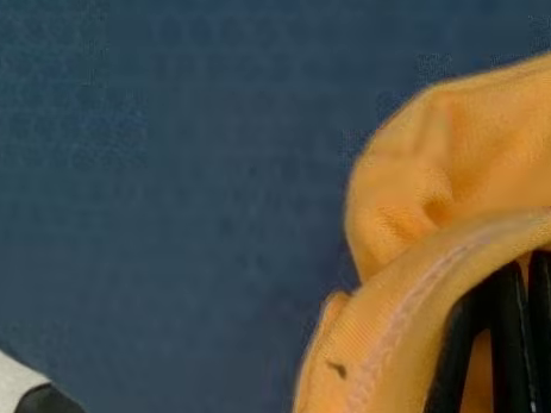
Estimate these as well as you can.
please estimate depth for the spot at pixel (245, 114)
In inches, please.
About 6.9 inches.
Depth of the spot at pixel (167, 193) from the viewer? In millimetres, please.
189 millimetres, roughly.
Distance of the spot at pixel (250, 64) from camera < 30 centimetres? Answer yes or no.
yes
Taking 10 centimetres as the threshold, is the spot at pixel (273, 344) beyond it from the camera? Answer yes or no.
yes
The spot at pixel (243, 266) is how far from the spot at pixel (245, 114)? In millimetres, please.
That's roughly 35 millimetres.
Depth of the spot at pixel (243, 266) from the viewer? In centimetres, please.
Maybe 18.5 centimetres.
